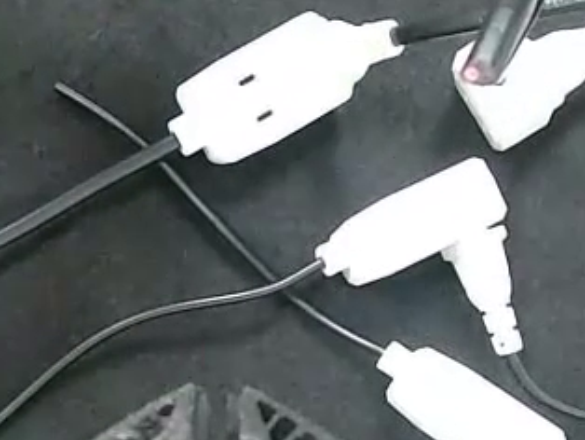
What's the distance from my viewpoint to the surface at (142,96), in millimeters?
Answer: 279 mm.
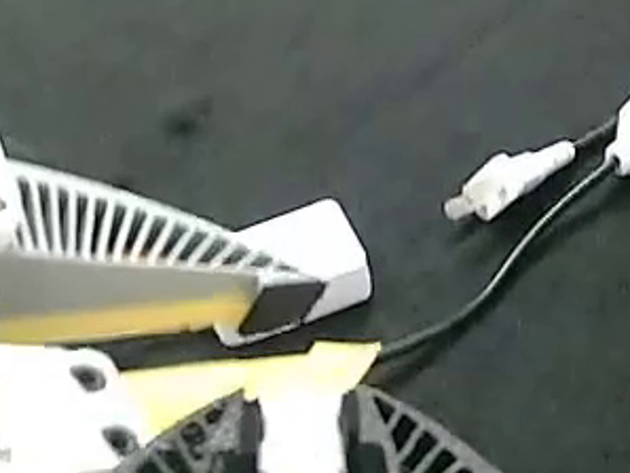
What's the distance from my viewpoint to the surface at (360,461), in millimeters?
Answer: 119 mm.
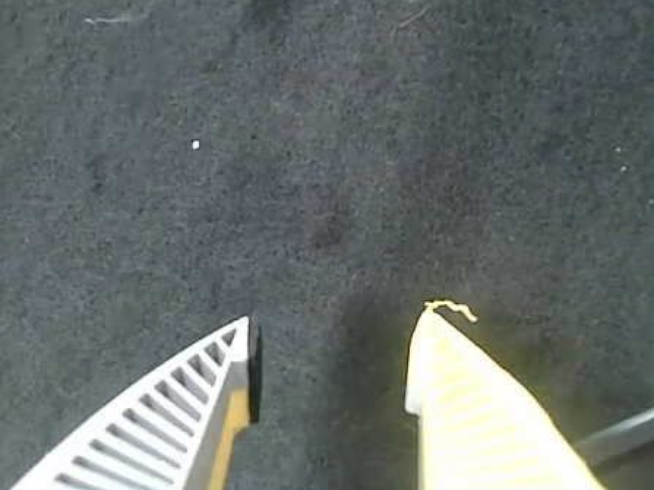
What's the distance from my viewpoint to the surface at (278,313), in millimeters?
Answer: 154 mm.
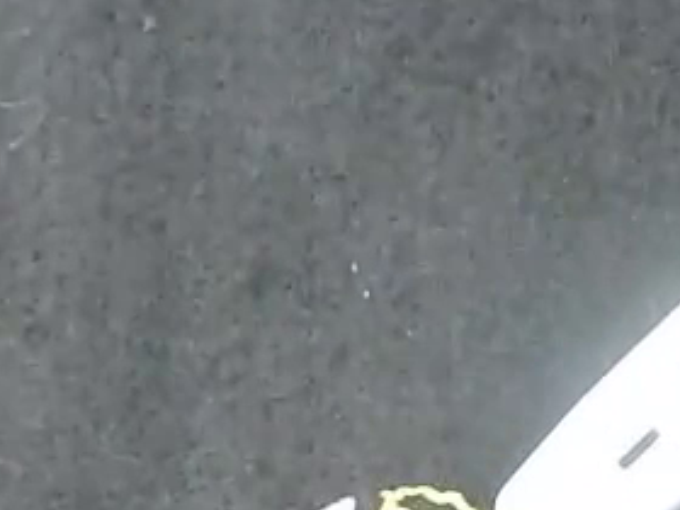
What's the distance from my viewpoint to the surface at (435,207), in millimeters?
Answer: 159 mm.
